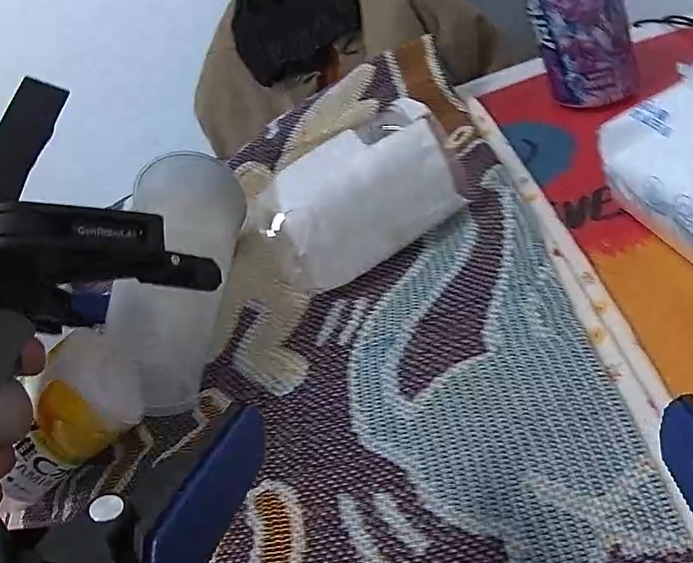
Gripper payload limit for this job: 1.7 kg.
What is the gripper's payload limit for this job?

1.7 kg

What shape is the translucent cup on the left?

A tall, tapered cylinder

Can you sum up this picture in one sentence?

A black and blue gripper is over a table covered with a patterned woven cloth, with a translucent cup, a white package, a bottle and a colourful can around it.

distance pixel (426, 198) and the cup at (164, 344)

15.4 cm

What depth does the camera see the cup at (164, 344) at?

25.7 cm

Does the purple drink can at (579, 23) sit beyond the 10 cm mark from the camera?

yes

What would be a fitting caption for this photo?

Gripper above a cluttered, cloth-covered table

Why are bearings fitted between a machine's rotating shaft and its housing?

They support the shaft and reduce friction so that it turns smoothly.

